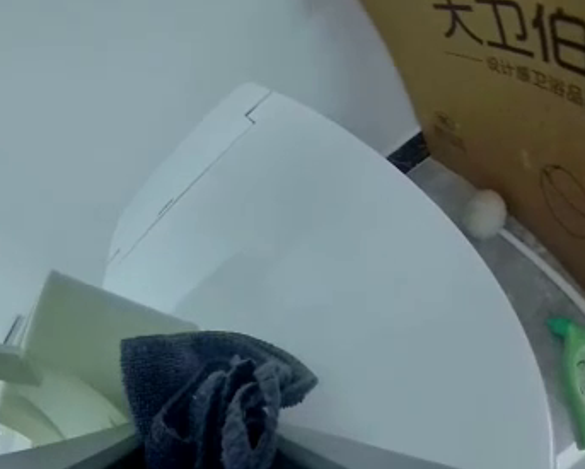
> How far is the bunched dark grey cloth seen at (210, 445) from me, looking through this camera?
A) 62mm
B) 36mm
A
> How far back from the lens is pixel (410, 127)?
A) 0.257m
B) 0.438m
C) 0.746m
C
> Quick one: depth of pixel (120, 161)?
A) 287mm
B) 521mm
B
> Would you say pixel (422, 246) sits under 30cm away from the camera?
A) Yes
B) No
A
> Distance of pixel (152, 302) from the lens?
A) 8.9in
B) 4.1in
A
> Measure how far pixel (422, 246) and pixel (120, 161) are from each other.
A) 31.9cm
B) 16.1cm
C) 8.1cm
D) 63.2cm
D
